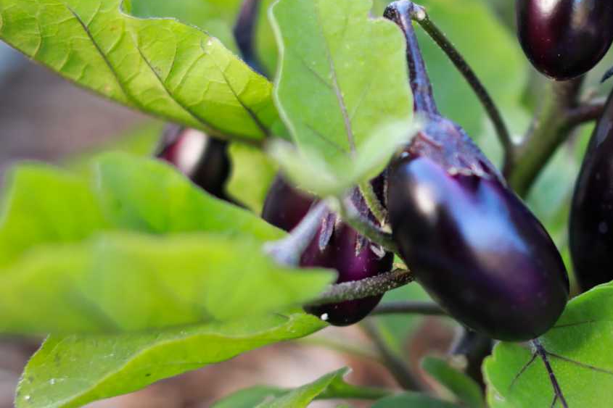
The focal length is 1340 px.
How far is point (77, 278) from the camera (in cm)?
35.7
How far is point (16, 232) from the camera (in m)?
0.368
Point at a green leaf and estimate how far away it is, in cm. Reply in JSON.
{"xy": [336, 64], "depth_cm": 44.2}
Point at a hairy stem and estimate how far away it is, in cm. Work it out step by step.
Location: (474, 86)
Edge pixels: (426, 15), (513, 163)
Size in pixels = √((513 - 426)² + (163 - 15)²) = 172 px
True size ≈ 6.4 cm
Depth = focal length · true size / size in pixels = 1340 · 6.4 / 172 = 49.9 cm
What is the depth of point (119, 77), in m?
0.508
